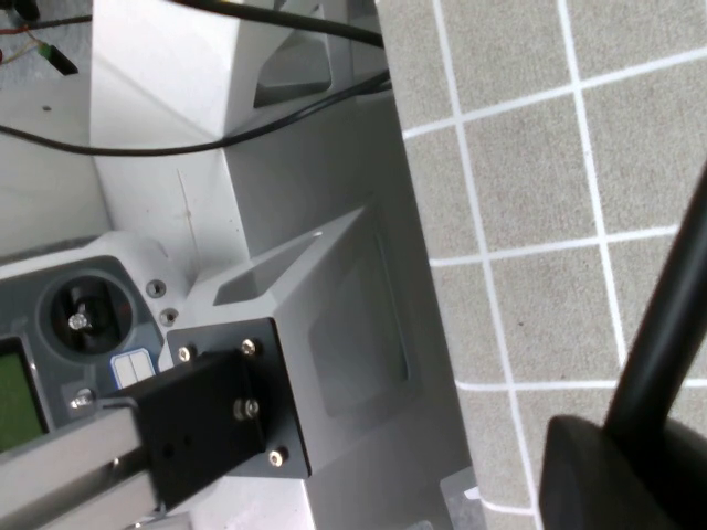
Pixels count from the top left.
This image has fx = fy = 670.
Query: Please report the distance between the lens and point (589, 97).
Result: It's 15.7 centimetres away.
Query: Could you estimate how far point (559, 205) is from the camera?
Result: The depth is 16.4 centimetres.
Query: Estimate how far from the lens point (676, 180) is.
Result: Estimated at 15.2 centimetres.
